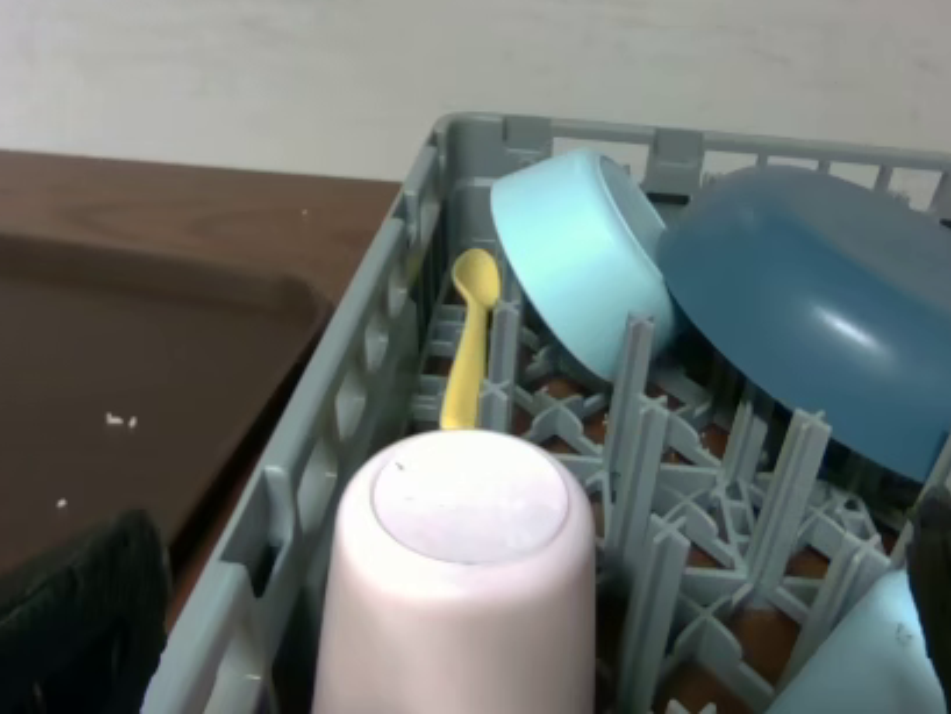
Question: If you want to line up with the pink cup @ column 461, row 596, is it a left or a right move?
Answer: Left

Question: left/right distance from the fingertips to the bowl @ column 880, row 326
Answer: 5.1 inches right

Question: What vertical offset, in the gripper frame, lies between the pink cup @ column 461, row 596 and the gripper's approach axis?
Answer: 1.7 inches down

Question: What's the remaining forward stroke to the pink cup @ column 461, row 596?
Answer: 1.4 inches

